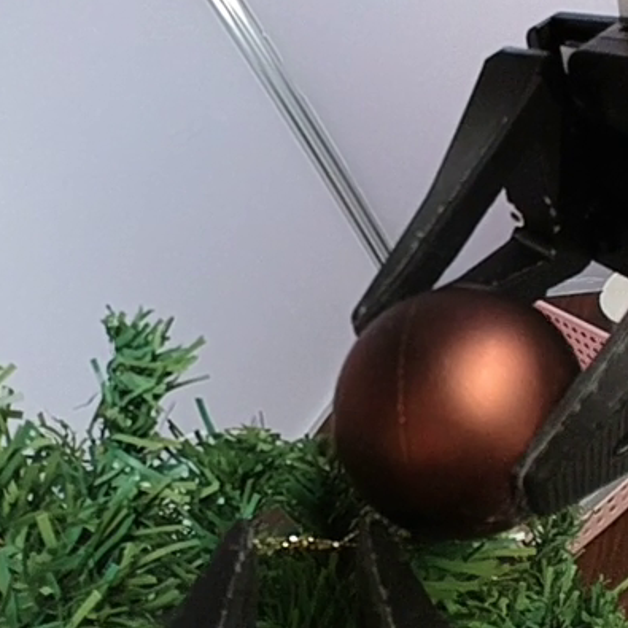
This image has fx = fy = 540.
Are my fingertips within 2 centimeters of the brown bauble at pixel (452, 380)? No
